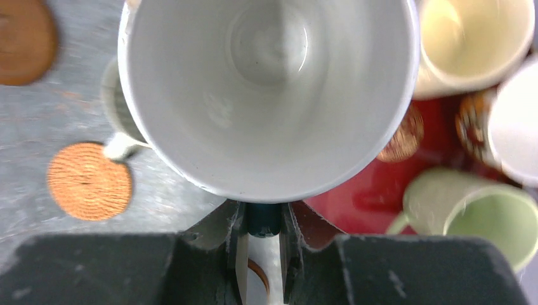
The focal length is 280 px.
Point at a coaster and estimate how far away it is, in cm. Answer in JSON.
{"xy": [90, 184], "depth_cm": 32.8}
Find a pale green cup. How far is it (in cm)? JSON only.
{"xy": [458, 203], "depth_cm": 24.3}
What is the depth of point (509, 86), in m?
0.232
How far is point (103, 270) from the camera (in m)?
0.031
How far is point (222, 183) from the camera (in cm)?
9.2
